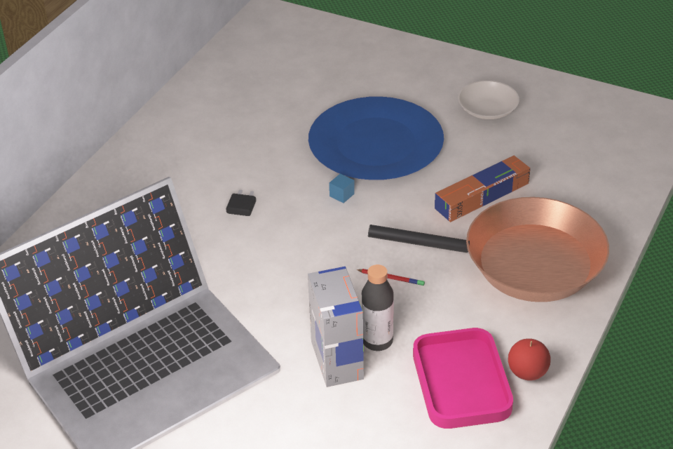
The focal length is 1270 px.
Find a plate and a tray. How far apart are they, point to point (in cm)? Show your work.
Plate: at (376, 138), depth ~ 243.7 cm
Tray: at (462, 378), depth ~ 198.2 cm
Offset across the image ~ 42.3 cm
Depth offset = 243.7 - 198.2 = 45.5 cm
Distance = sqrt(offset across the image**2 + depth offset**2) = sqrt(42.3**2 + 45.5**2) = 62.1 cm
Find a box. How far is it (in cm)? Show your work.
Pixel: (481, 188)
Edge pixels: (437, 210), (527, 165)
Apparent size = sqrt((527 - 437)**2 + (210 - 165)**2) = 101 px
Physical size ~ 19.0 cm
Depth = focal length * physical size / apparent size = 1270 * 19.0 / 101 = 238.9 cm
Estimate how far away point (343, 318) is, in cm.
188.5
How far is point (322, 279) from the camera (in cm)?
193.6
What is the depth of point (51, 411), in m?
1.941
